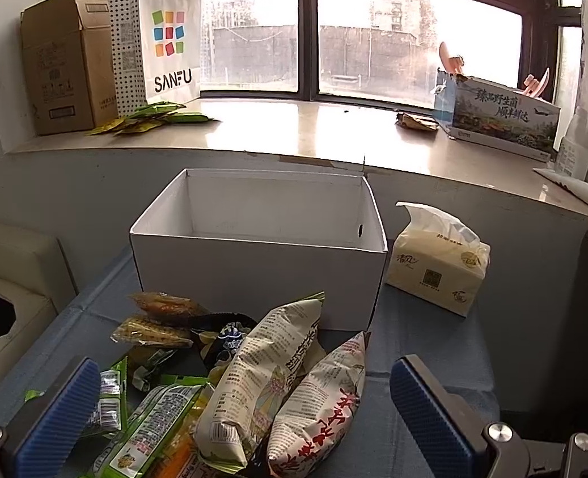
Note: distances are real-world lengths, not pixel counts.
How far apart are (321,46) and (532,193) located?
751 mm

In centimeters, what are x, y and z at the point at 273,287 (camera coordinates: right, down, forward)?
(-2.3, 5.4, 39.1)

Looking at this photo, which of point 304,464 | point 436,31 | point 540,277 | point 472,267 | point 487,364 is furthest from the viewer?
point 436,31

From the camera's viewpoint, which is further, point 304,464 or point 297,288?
point 297,288

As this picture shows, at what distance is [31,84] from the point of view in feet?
2.298

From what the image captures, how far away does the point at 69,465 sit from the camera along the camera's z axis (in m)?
0.232

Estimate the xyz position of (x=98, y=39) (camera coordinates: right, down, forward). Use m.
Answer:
(-0.478, -0.531, 0.689)

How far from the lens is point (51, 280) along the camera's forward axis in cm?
80.4

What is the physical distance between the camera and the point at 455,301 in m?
0.441

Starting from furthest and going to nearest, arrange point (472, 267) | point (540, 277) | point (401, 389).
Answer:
point (540, 277)
point (472, 267)
point (401, 389)

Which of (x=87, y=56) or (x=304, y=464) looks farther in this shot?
(x=87, y=56)

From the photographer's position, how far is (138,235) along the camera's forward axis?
1.198ft

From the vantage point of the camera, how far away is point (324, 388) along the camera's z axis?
28.2 cm

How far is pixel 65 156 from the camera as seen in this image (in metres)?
0.658

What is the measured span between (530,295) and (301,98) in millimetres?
844

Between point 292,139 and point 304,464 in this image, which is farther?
point 292,139

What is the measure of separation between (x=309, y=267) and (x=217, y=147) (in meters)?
0.340

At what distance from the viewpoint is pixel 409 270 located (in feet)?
1.526

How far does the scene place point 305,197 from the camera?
0.547m

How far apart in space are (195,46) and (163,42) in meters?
0.169

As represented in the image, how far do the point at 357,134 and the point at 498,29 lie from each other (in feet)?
2.248

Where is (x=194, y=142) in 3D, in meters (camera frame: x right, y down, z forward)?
(-0.186, -0.189, 0.634)

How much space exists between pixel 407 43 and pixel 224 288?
94.4cm
